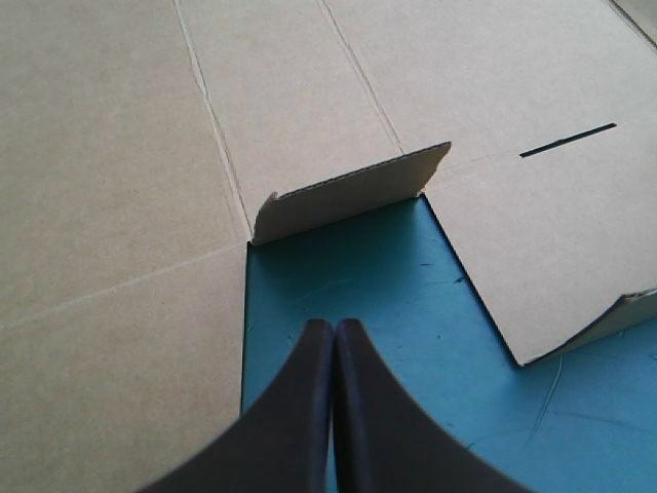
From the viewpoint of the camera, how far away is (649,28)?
0.33 m

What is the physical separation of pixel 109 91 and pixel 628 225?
12.48 inches

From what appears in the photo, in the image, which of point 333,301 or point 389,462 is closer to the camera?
point 389,462

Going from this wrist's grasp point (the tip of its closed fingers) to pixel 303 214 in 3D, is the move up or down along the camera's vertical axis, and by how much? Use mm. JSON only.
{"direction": "up", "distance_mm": 36}

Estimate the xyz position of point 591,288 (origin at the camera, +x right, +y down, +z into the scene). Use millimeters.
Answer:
(130, 32, 251)

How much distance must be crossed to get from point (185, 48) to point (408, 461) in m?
0.34

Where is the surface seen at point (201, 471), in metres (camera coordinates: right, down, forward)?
(-0.015, 0.030, 0.062)

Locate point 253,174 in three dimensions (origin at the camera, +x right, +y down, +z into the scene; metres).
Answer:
(-0.043, -0.028, 0.295)

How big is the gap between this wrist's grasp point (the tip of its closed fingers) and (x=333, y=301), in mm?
134

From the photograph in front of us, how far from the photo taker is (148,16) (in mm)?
364

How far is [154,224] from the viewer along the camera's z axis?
283 mm

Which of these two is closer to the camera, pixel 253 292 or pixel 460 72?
pixel 253 292

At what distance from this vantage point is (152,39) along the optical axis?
1.159 feet

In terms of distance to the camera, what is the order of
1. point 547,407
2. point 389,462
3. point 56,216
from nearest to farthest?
point 389,462, point 547,407, point 56,216

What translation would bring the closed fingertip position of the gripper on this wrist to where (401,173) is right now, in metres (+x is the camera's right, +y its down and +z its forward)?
(0.032, -0.055, 0.107)

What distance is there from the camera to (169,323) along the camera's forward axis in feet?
0.84

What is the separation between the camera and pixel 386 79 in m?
0.33

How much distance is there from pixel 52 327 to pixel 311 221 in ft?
0.46

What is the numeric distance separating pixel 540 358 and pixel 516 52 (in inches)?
7.77

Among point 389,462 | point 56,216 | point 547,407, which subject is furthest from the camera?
point 56,216

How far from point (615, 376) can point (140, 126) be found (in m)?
0.29

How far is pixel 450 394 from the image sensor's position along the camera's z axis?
23.2cm

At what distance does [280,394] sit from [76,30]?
0.36 metres

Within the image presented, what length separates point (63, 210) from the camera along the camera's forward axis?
29.0 cm

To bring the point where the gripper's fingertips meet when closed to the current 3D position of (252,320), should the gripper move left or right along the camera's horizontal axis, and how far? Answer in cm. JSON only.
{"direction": "left", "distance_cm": 3.9}

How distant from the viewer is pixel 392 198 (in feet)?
0.89

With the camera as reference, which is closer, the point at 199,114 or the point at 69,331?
the point at 69,331
